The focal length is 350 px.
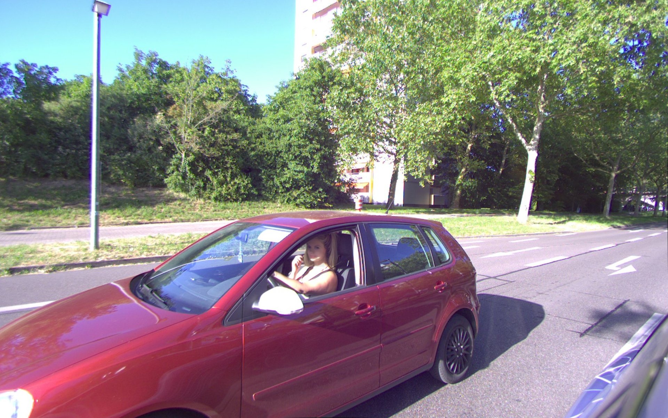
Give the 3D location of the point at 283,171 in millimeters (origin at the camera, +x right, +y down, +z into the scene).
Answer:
(-2957, -2078, 22180)

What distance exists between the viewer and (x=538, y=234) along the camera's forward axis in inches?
720

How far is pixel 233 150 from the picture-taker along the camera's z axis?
21.0 m

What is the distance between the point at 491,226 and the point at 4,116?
26.6m

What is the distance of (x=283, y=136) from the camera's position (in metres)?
22.8

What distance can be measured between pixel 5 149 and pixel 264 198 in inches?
505

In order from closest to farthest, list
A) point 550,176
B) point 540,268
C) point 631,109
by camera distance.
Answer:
point 540,268 → point 631,109 → point 550,176

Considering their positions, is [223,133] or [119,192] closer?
[119,192]

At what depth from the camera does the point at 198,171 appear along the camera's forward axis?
1984 centimetres

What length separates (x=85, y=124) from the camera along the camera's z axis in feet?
61.1

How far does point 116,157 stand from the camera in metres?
18.0

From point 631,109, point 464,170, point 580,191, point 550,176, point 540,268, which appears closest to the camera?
point 540,268

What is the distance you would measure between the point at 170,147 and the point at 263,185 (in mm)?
5871

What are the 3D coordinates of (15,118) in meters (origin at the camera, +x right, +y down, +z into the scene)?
(-14.97, -3.96, 16.45)

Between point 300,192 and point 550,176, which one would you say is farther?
point 550,176

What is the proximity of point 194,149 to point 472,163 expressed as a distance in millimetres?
26184

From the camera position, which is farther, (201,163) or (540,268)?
(201,163)

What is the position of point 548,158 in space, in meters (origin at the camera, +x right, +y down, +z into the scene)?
(26.63, -5.44, 41.98)

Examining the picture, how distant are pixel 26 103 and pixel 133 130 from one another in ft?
14.8

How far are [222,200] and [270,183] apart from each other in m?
3.41

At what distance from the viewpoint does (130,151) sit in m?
19.5

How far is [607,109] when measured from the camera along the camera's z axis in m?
23.1

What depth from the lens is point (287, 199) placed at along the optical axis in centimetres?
2222
